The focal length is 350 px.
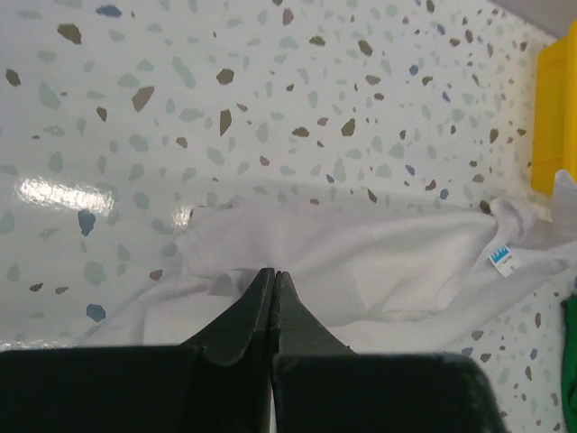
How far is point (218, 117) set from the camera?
0.331 m

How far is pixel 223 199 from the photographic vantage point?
0.326 m

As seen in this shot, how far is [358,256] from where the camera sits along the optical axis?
318mm

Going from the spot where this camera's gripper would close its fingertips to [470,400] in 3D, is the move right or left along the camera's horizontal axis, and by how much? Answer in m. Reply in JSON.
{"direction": "right", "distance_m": 0.024}

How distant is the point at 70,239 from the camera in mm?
276

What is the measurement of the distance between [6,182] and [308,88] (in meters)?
0.279

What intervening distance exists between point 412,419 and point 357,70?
41.5 cm

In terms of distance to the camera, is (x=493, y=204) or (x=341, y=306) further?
(x=493, y=204)

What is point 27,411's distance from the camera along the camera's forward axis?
0.098ft

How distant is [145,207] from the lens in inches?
11.79

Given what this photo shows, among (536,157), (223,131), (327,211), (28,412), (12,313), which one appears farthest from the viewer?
(536,157)

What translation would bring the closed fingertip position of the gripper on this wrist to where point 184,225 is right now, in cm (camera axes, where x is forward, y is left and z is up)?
(16.2, 8.9, 1.9)

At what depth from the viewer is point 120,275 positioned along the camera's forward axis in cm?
28.7

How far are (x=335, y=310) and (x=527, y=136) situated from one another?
0.404 m

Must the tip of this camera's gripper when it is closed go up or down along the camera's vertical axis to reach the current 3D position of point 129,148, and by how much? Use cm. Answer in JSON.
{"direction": "up", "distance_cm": 8.5}

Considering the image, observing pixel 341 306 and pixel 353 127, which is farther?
pixel 353 127

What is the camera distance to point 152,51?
0.313 m

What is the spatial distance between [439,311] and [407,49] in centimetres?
31.1

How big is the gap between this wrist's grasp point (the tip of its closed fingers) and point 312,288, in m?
0.162

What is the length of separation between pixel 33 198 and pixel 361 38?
1.195 ft

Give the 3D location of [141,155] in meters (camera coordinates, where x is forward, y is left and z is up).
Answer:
(0.302, 0.132, 0.055)

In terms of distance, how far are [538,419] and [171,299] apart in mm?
494

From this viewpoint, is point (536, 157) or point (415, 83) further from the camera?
point (536, 157)

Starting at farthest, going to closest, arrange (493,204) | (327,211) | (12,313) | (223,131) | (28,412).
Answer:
(493,204) > (327,211) > (223,131) > (12,313) > (28,412)

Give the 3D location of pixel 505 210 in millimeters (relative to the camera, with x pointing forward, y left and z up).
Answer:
(378, -229, 10)

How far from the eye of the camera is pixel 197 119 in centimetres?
32.3

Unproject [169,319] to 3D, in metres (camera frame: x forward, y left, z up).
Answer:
(0.285, 0.101, -0.082)
